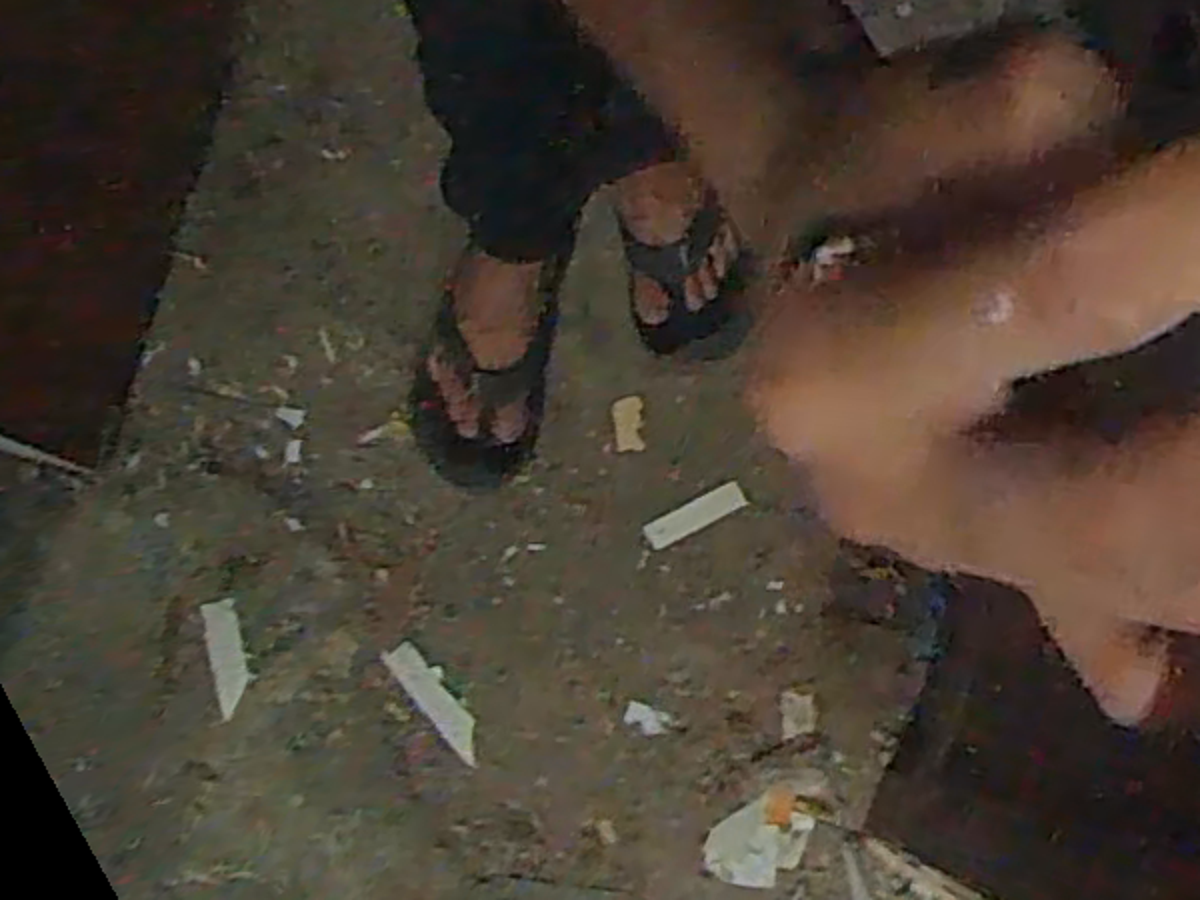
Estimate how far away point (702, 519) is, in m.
0.910
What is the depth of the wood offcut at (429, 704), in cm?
87.1
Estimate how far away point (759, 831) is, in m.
0.860
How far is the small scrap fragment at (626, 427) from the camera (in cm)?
93.1
